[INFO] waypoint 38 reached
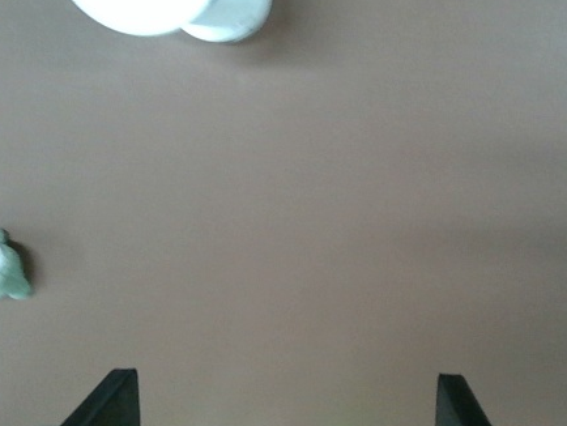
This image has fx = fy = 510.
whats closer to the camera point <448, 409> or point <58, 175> Point <448, 409>
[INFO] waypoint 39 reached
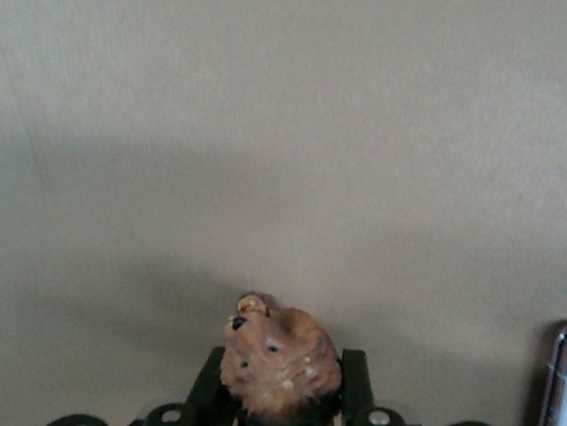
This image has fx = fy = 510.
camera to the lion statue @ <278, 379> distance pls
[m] 0.128 m
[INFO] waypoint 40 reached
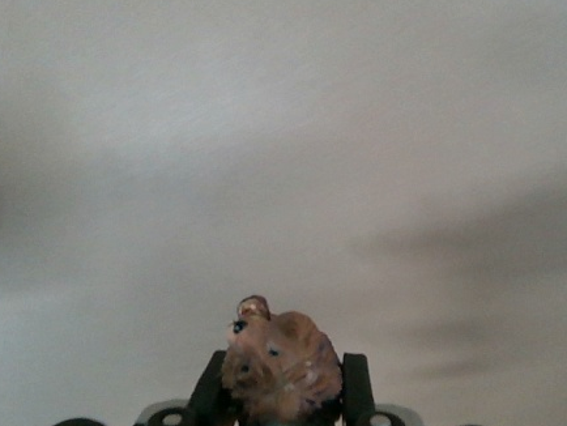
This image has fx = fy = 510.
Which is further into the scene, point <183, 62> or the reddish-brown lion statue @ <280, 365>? Point <183, 62>
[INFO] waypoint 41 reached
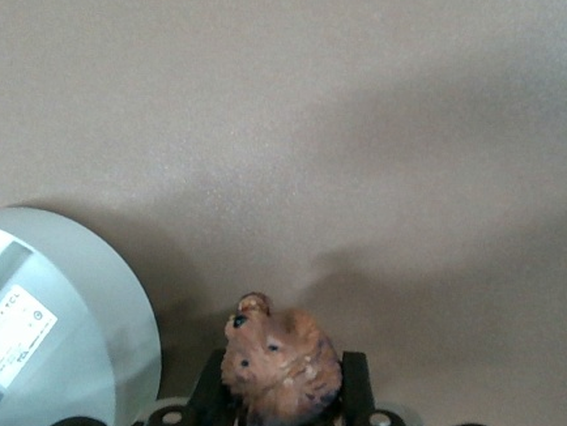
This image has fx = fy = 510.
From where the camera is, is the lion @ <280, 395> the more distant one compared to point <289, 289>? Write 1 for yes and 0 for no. 0
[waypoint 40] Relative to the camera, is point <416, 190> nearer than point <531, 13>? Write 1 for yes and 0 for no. 0
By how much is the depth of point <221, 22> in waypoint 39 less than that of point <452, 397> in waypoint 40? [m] 0.092 m
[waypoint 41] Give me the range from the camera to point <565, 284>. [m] 0.179 m
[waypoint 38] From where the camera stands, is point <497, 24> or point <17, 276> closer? Point <497, 24>
